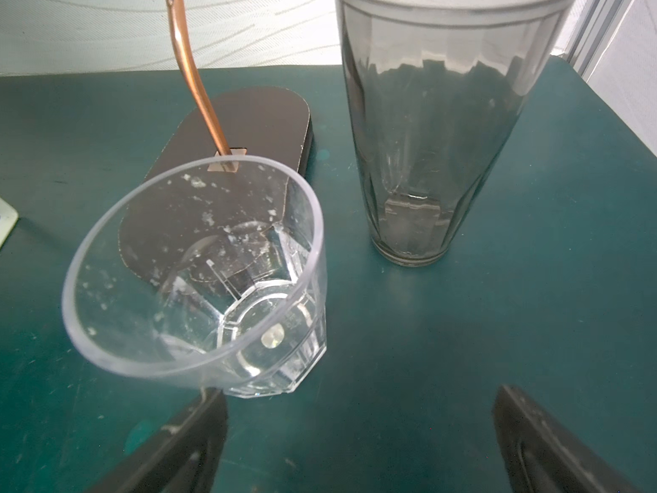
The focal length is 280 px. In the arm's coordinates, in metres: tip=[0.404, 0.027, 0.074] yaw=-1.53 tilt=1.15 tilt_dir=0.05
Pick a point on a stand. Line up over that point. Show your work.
Stand: pixel (247, 124)
Going straight down, the gripper lands at: (362, 441)
Gap right in the picture ≈ -0.102 m
Gap up in the picture ≈ 0.224 m
Picture right, in the arm's axes = (cos(yaw), sin(yaw)) = (cos(-1.53), sin(-1.53)) = (0.041, -0.999)
Picture up, in the arm's axes = (-sin(yaw), cos(yaw)) = (0.999, 0.041)
Move = gap right × picture right + gap up × picture up = -0.102 × (0.041, -0.999) + 0.224 × (0.999, 0.041) = (0.220, 0.111) m
Goal = tip + move = (0.404, 0.027) + (0.220, 0.111) = (0.624, 0.138) m
Distance to move = √(0.220² + 0.111²) = 0.246 m
Lined up before the move (within 0.02 m)? 0.246 ≥ 0.02, so no
